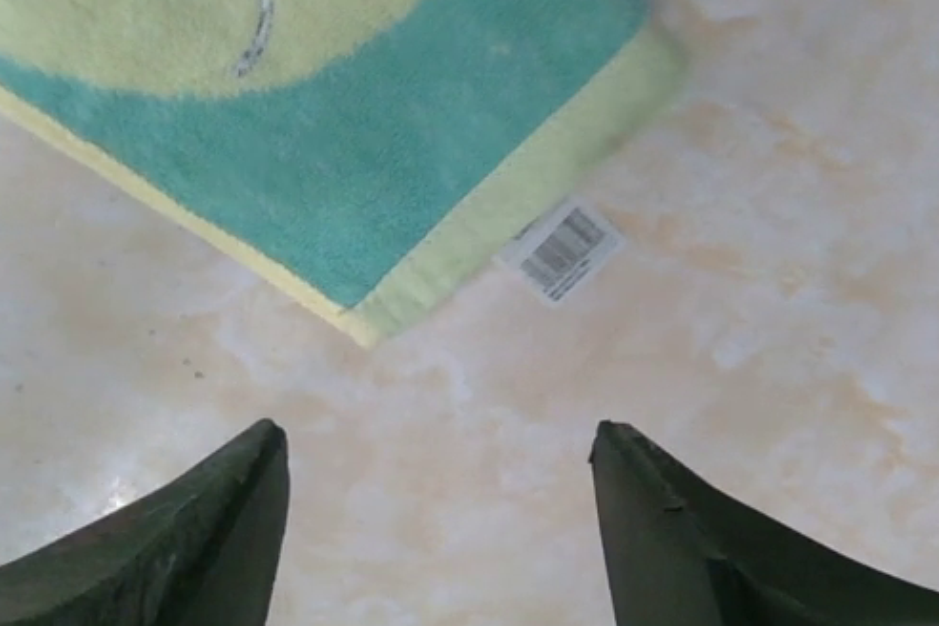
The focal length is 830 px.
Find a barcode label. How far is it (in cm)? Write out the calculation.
Pixel: (565, 243)
Edges: (528, 281), (596, 213)
Apparent size = sqrt((596 - 528)^2 + (281 - 213)^2) = 96 px
True size ≈ 2.7 cm
Distance from the camera = focal length * true size / apparent size = 830 * 2.7 / 96 = 23.3 cm
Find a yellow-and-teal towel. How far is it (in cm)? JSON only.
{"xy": [334, 42], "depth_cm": 20.0}
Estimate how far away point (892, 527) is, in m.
0.32
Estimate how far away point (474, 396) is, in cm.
25.8
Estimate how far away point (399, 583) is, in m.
0.30
